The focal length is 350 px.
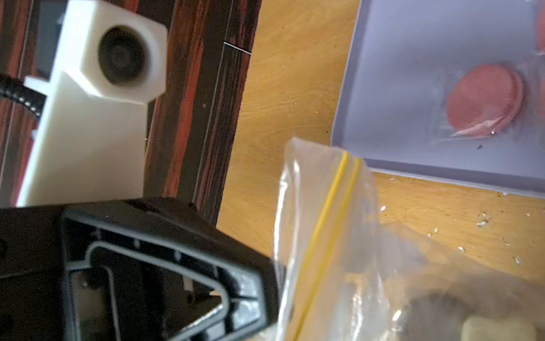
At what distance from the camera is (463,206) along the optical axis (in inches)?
9.13

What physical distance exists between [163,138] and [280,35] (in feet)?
1.056

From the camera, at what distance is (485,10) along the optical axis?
245mm

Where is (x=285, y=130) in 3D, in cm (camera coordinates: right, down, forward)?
(2.0, -5.2, 50.3)

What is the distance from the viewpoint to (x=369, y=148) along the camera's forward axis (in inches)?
12.72

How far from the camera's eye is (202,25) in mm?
761

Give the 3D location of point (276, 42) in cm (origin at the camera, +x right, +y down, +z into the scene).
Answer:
(0.8, -20.1, 60.1)

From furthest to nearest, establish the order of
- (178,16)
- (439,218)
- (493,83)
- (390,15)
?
(178,16)
(390,15)
(439,218)
(493,83)

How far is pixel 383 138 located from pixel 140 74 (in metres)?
0.233

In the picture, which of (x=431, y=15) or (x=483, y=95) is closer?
(x=483, y=95)

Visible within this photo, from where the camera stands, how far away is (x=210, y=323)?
0.097 metres

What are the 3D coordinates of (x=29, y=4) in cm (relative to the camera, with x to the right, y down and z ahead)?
(-42.9, -27.0, 63.1)

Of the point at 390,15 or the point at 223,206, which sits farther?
the point at 223,206

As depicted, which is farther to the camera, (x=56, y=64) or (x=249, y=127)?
(x=249, y=127)

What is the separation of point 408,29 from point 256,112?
1.142ft

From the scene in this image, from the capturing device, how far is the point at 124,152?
0.127 metres

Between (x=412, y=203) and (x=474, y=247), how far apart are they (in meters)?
0.060

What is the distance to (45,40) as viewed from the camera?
0.416ft

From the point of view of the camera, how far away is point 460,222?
0.759 ft

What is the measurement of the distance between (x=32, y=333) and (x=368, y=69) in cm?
33.0

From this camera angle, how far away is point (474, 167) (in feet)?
0.745

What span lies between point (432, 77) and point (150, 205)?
0.241 m

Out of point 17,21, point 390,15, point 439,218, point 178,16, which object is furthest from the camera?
point 178,16
